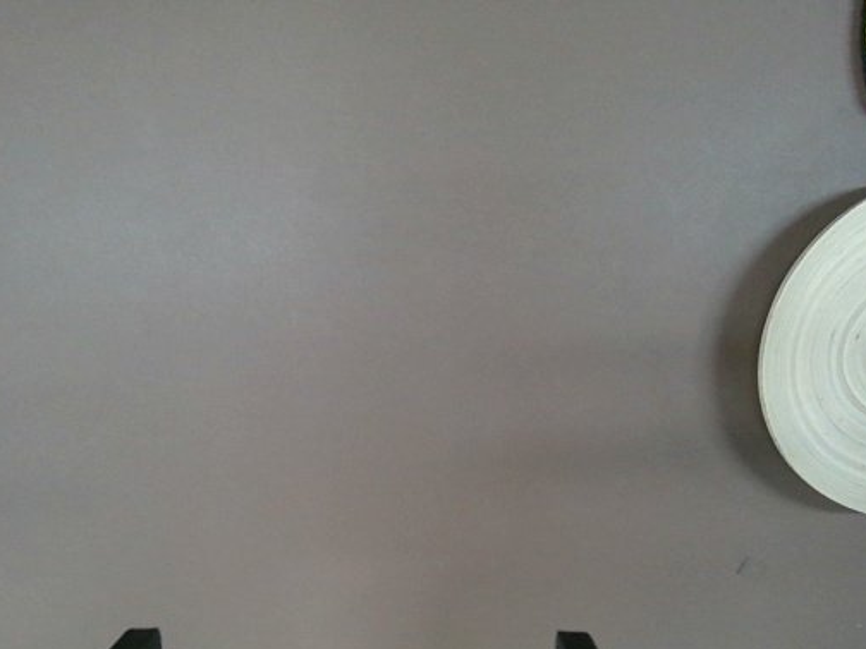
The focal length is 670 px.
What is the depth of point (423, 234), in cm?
59.2
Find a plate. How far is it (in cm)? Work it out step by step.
Pixel: (851, 361)
Opposite edges: (852, 208), (852, 509)
Size in pixels = 509 − 208 = 301 px
Actual size ≈ 26.7 cm
Depth = focal length × actual size ÷ size in pixels = 670 × 26.7 ÷ 301 = 59.4 cm
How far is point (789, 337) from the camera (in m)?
0.58
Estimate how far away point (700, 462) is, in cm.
63.1
